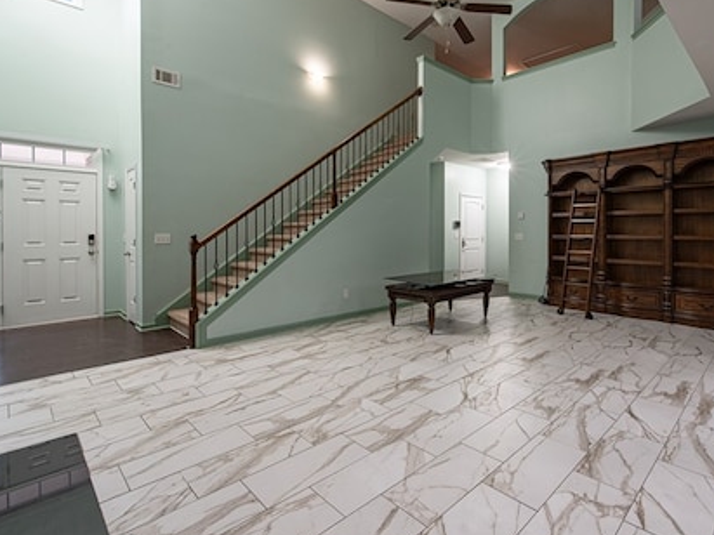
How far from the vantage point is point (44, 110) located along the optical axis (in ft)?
19.7

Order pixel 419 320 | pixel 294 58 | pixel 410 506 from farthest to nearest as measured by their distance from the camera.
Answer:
1. pixel 294 58
2. pixel 419 320
3. pixel 410 506

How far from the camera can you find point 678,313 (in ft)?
14.6

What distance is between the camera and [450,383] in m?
3.24

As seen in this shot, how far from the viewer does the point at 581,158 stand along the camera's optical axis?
5297 millimetres

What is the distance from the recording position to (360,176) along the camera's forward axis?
6.59m

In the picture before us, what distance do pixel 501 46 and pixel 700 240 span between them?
4.67 meters

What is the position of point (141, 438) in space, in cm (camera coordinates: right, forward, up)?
(-122, 284, -100)

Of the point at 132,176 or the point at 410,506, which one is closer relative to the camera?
the point at 410,506

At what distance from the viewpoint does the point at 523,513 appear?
1759 millimetres

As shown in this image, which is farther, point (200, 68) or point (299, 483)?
point (200, 68)

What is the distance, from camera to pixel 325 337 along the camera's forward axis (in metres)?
4.79

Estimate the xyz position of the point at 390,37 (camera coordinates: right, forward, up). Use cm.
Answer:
(74, 771, 463)

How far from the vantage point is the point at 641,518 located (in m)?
1.63

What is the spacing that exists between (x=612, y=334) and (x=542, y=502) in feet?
10.6

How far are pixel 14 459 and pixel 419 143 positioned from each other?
17.8 ft

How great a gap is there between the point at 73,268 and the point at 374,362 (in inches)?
189

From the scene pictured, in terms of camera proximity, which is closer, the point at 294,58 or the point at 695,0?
the point at 695,0

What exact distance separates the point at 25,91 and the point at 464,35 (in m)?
5.61

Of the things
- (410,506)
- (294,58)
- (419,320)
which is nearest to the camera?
(410,506)

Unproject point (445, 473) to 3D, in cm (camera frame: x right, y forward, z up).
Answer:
(49, 211, -104)

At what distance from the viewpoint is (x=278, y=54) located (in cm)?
636

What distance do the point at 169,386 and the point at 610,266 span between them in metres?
5.38
